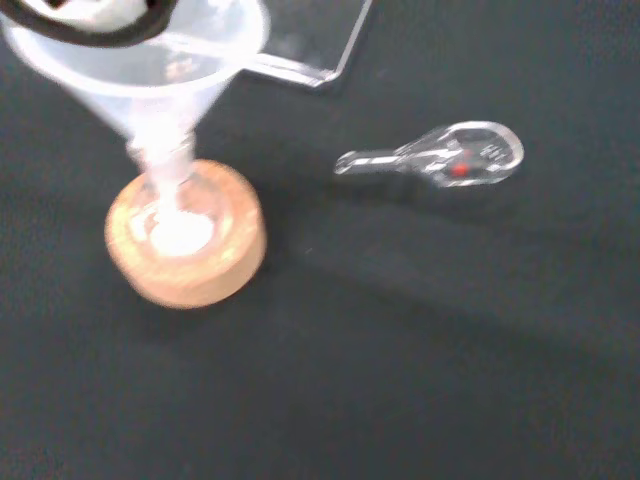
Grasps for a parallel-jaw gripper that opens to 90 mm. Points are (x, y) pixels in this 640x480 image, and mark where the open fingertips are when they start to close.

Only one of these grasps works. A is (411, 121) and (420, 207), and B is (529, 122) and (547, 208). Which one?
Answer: A

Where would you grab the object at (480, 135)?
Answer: [[418, 129], [464, 201]]

